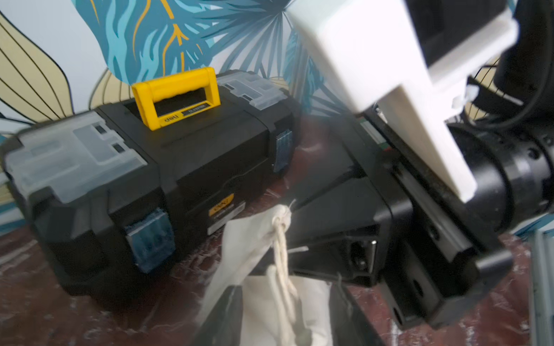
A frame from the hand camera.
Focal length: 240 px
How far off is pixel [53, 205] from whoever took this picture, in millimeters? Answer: 234 mm
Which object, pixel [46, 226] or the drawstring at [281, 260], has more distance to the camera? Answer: Pixel [46, 226]
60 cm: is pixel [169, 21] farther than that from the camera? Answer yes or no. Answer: No
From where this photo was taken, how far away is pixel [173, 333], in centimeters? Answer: 33 cm
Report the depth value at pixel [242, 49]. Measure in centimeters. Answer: 58 cm
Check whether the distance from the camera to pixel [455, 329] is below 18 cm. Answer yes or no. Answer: No
